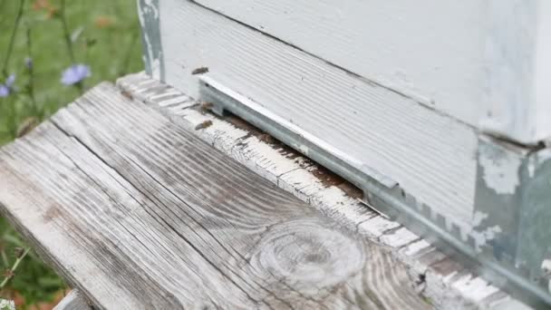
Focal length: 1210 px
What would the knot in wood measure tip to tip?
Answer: I'd say 70 mm.
